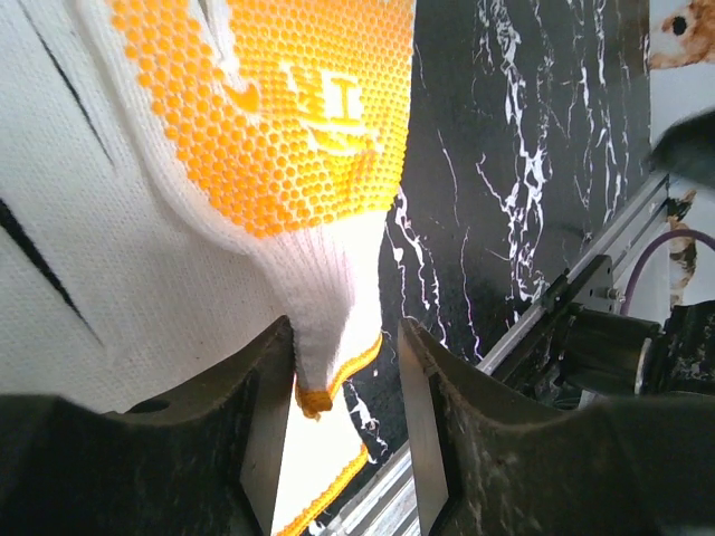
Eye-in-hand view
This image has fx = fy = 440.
1. Depth reading at the spot at 678,348? [mm]
about 272 millimetres
2. Depth reading at the spot at 677,75? [mm]
about 460 millimetres
3. Depth reading at the spot at 546,517? [mm]
about 44 millimetres
